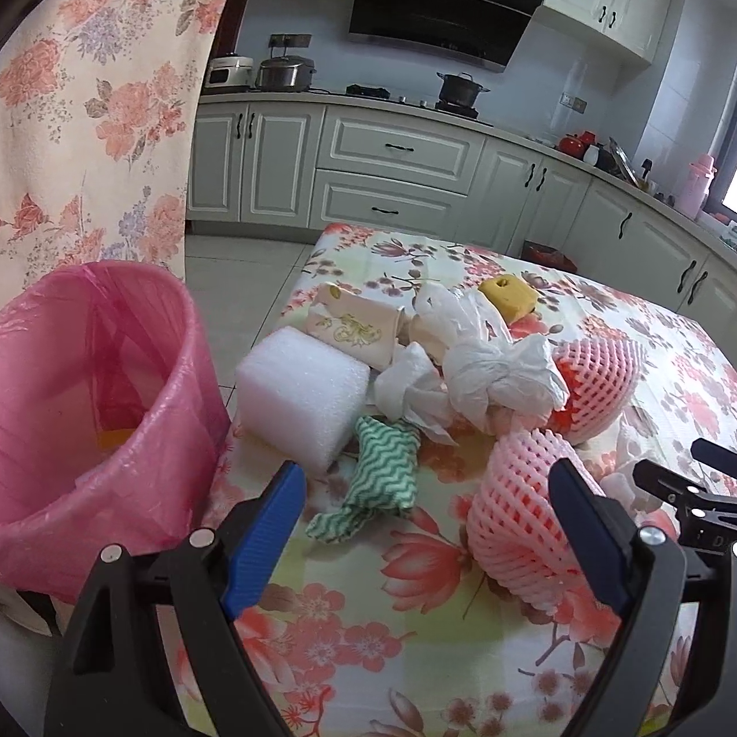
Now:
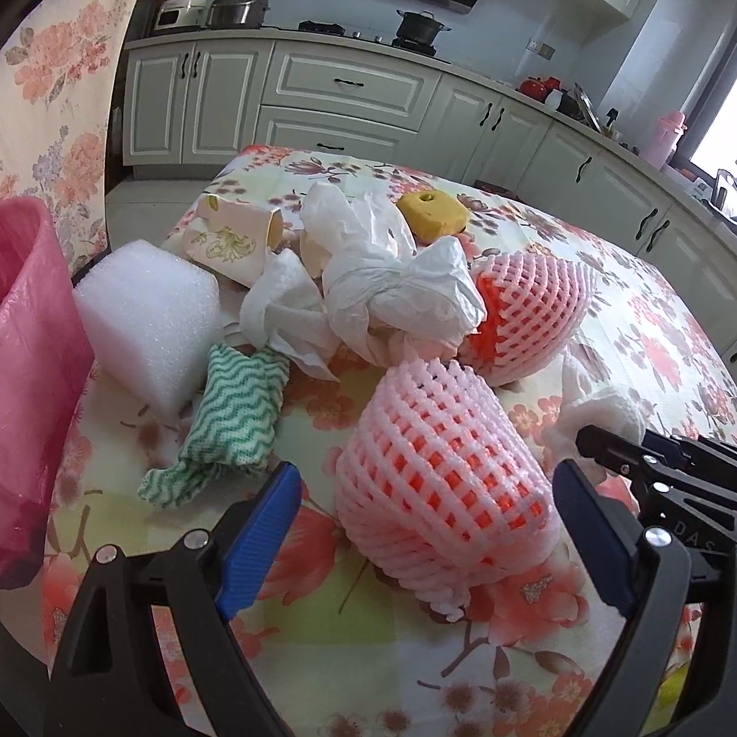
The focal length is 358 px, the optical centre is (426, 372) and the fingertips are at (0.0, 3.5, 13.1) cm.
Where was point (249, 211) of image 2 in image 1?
[370, 303]
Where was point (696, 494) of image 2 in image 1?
[728, 510]
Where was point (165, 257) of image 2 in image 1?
[321, 347]
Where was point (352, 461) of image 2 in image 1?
[487, 501]
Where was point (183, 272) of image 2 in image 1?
[340, 360]
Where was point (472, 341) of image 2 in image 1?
[553, 411]
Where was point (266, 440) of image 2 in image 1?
[415, 490]
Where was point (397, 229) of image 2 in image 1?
[496, 323]
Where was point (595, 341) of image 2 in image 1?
[645, 402]
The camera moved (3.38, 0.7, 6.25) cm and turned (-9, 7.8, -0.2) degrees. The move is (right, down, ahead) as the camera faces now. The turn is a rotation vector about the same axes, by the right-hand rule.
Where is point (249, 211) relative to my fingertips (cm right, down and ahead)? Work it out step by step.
Same point in image 1: (370, 303)
Lens distortion: too large to triangulate
Depth ≈ 18.1 cm
Right of the camera ≈ -10.7 cm
Down from the camera ≈ -9.7 cm
From the fingertips = (right, down, depth) - fingertips = (-10.7, -9.7, 18.1) - (0.0, 3.5, 13.1) = (-10.7, -13.2, 5.0) cm
Between the fingers? no
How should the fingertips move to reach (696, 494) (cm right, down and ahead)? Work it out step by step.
Same point in image 1: (728, 510)
Lens distortion: too large to triangulate
Depth ≈ 11.4 cm
Right of the camera ≈ 11.5 cm
Down from the camera ≈ 5.2 cm
From the fingertips = (right, down, depth) - fingertips = (11.5, 5.2, 11.4) - (0.0, 3.5, 13.1) = (11.5, 1.7, -1.7) cm
Between the fingers? no
